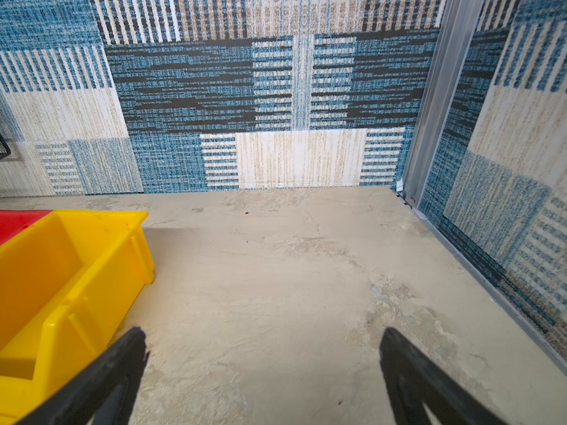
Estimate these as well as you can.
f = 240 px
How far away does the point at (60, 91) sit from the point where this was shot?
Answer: 15.8 inches
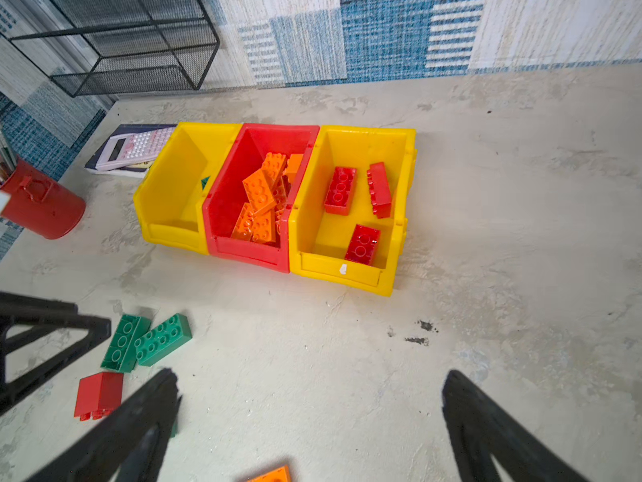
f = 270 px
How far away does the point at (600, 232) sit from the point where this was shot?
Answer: 12.2 inches
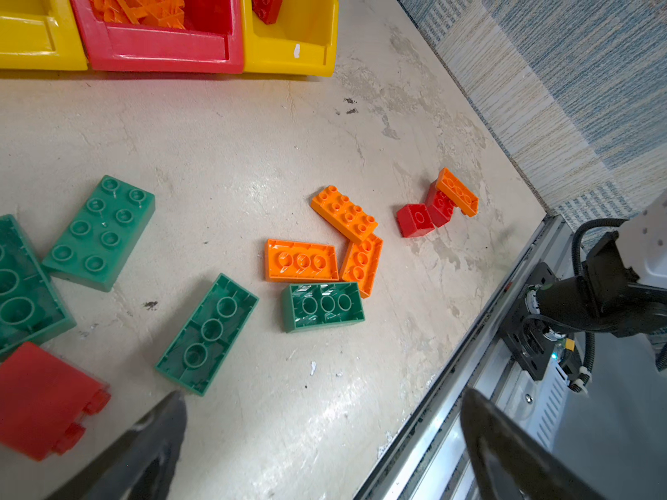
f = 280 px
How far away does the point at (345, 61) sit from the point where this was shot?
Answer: 16.3 inches
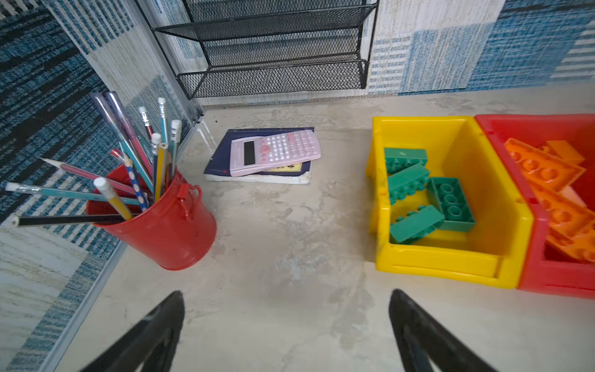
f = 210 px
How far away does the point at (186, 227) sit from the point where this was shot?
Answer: 9.6 inches
